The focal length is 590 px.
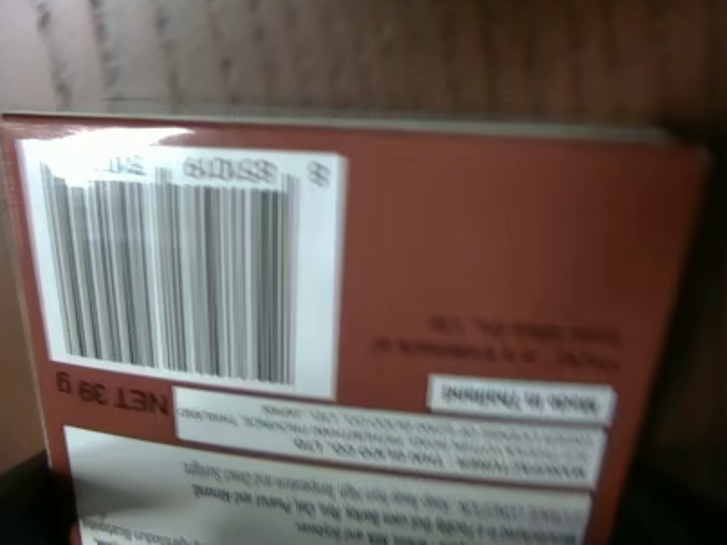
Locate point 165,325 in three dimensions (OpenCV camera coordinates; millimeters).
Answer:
(-25, 7, 71)

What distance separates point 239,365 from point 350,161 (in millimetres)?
29

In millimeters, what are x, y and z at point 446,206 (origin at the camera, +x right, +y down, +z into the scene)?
(9, -7, 62)

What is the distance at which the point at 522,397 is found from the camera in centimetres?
6.9

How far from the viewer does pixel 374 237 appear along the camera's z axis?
0.064 meters

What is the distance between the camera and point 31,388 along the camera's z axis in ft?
0.343

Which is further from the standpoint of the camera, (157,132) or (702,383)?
(702,383)

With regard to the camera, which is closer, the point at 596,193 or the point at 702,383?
the point at 596,193

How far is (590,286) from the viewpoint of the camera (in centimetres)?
6.4

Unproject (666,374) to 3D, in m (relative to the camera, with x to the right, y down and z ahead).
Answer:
(0.044, 0.015, 0.088)

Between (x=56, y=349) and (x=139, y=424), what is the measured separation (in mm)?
15

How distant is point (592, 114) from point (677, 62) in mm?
11

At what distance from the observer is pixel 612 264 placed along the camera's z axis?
63 mm

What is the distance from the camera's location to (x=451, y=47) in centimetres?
7.7

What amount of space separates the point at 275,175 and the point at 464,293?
0.96 inches

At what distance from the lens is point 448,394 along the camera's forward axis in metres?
0.070

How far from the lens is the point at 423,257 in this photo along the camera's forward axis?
0.064m

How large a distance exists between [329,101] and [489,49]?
2.2 centimetres

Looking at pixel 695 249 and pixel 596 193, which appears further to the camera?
pixel 695 249

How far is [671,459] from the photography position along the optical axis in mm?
93
